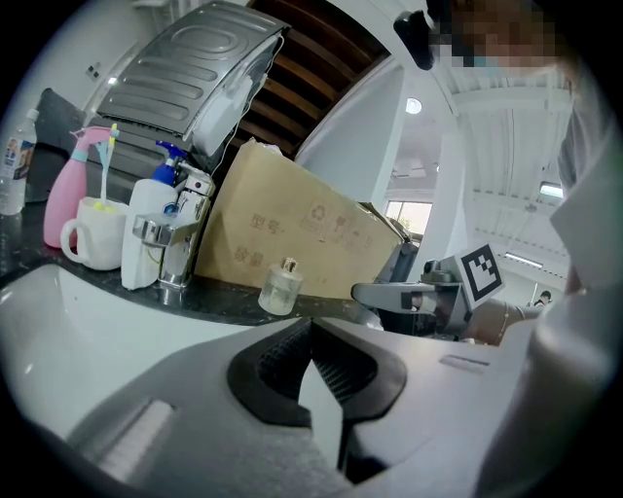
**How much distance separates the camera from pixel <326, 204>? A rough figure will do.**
0.31 m

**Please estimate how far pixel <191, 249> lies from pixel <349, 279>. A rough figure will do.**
0.41 m

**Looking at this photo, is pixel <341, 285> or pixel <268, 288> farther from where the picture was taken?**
pixel <341, 285>

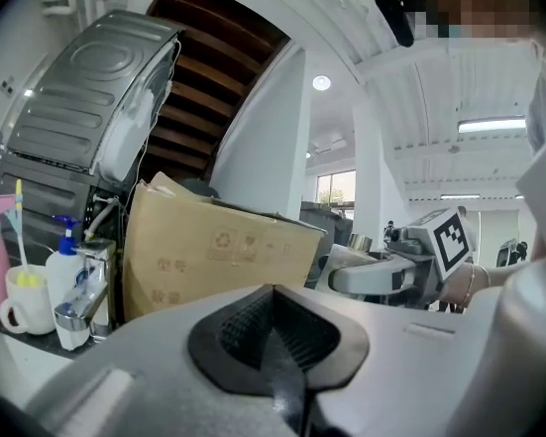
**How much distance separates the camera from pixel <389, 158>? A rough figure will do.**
2.60 m

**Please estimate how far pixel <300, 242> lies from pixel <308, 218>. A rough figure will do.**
0.64 m

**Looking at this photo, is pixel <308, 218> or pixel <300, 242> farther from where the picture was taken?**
pixel <308, 218>

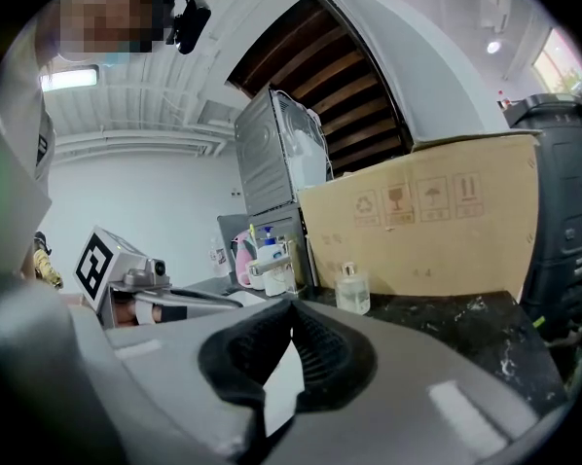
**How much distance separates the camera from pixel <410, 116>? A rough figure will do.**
1.04 m

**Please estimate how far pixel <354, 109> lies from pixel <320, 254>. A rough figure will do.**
1.88 m

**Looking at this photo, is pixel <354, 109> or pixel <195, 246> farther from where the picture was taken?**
pixel <195, 246>

